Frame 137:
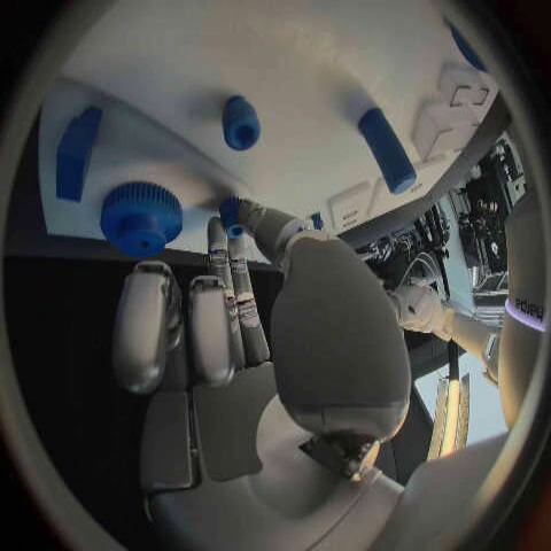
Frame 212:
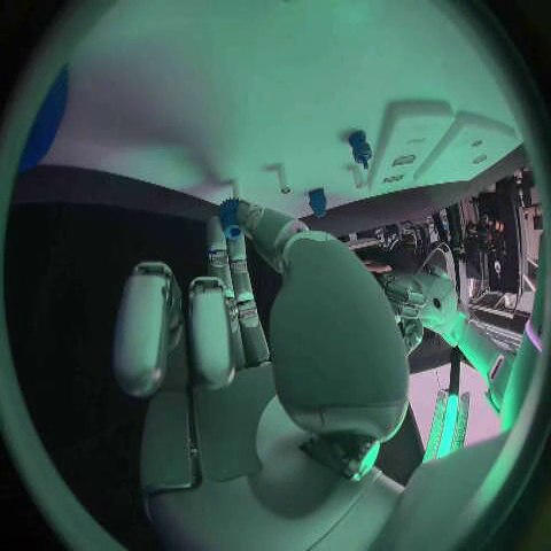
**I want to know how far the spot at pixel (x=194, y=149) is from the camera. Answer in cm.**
About 7.7 cm.

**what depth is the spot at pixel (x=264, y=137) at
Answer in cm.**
Maybe 8.2 cm.

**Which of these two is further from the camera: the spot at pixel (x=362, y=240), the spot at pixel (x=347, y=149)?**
I think the spot at pixel (x=362, y=240).

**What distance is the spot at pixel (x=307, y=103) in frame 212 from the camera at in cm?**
It's 6.2 cm away.

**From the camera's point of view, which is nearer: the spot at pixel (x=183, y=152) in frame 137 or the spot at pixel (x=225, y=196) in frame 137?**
the spot at pixel (x=183, y=152) in frame 137

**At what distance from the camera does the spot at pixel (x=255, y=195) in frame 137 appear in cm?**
Close to 12.1 cm.

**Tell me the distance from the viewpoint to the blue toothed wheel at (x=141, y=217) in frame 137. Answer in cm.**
7.3 cm.

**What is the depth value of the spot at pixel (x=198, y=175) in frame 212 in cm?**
Maybe 10.0 cm.

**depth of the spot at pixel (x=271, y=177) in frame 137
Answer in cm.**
Looks like 10.3 cm.

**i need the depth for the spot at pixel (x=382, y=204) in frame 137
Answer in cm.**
Approximately 20.9 cm.

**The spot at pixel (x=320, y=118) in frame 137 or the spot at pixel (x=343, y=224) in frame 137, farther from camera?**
The spot at pixel (x=343, y=224) in frame 137 lies farther out.

